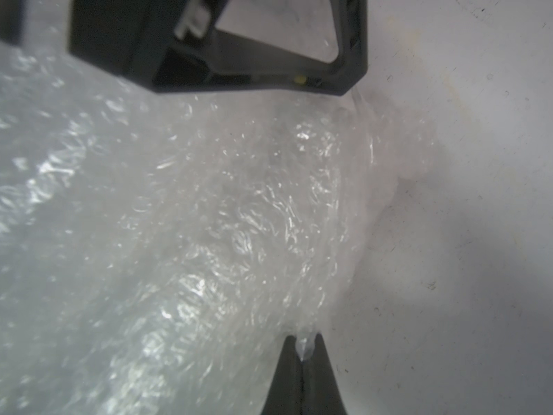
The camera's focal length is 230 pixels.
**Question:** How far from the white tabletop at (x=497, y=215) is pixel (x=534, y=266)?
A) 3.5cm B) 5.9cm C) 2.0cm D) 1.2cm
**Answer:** A

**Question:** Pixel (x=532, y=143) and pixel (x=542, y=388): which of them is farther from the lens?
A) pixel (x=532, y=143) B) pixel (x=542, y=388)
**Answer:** A

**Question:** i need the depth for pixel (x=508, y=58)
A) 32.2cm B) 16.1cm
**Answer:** B

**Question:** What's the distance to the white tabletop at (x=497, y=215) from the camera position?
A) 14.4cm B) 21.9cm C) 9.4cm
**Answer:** A

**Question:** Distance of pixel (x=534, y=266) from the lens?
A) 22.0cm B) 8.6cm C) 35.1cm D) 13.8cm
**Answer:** D

